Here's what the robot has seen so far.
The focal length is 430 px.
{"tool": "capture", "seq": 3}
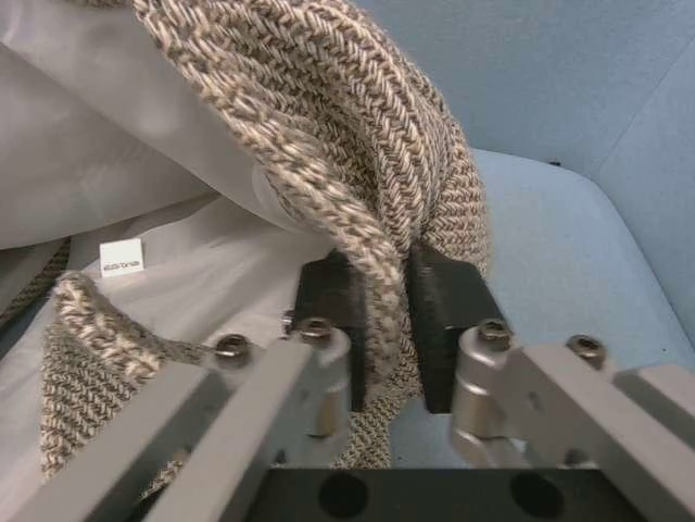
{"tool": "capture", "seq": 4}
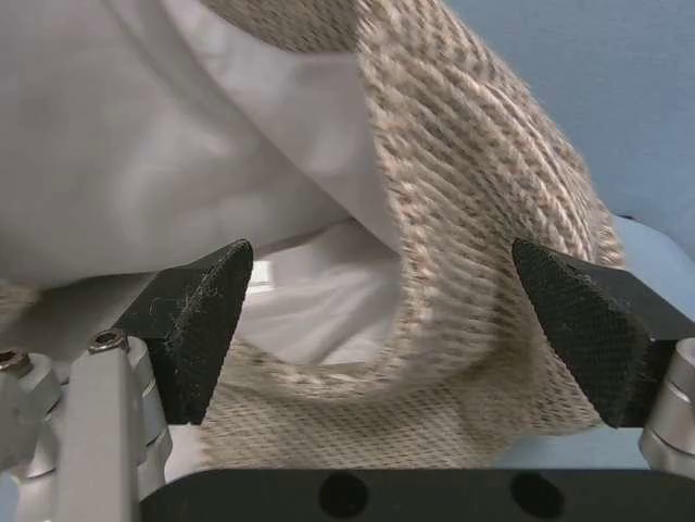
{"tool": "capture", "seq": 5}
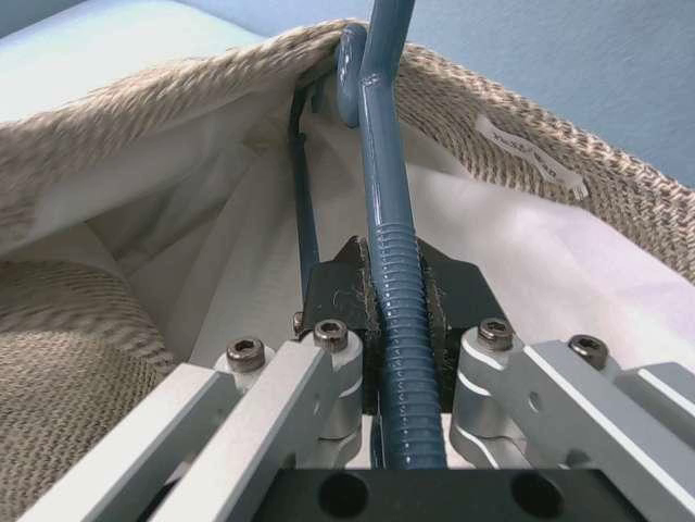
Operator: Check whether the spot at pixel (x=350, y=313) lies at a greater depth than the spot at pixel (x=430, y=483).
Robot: yes
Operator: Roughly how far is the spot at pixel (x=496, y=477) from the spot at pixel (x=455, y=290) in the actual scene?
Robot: about 7.6 centimeters
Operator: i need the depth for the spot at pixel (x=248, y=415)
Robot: about 8.6 centimeters
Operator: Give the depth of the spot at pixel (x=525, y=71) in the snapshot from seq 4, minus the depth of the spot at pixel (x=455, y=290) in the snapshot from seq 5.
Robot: 27.1 centimeters
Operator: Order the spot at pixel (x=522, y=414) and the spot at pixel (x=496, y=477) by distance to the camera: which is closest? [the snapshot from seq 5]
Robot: the spot at pixel (x=496, y=477)
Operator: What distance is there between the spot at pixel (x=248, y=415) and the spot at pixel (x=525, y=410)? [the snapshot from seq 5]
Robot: about 6.7 centimeters
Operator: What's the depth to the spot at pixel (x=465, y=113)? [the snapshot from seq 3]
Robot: about 46.4 centimeters
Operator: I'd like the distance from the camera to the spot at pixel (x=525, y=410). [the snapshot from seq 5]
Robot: about 10.4 centimeters
